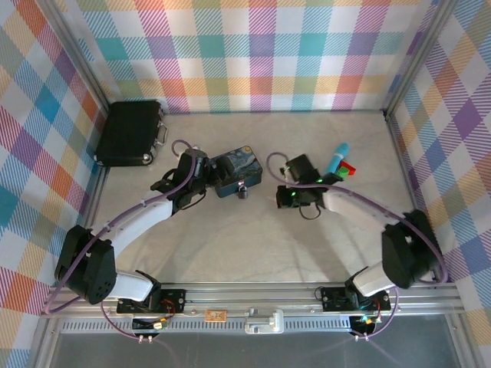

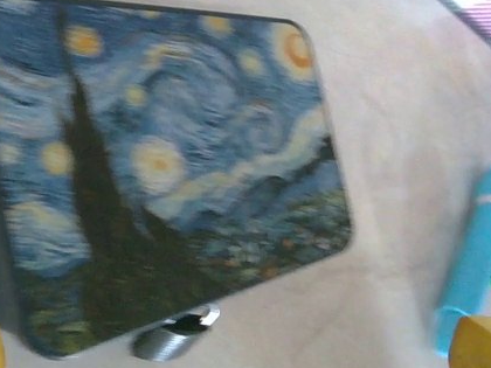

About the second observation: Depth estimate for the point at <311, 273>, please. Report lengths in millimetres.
333mm
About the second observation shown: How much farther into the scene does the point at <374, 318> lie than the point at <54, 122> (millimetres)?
213mm
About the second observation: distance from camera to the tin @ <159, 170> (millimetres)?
181mm
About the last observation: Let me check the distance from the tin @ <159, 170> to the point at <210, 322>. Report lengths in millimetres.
96mm
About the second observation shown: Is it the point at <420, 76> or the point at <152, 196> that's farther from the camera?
the point at <420, 76>
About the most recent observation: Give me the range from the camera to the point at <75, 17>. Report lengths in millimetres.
168mm
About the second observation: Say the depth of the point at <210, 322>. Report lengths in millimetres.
237mm
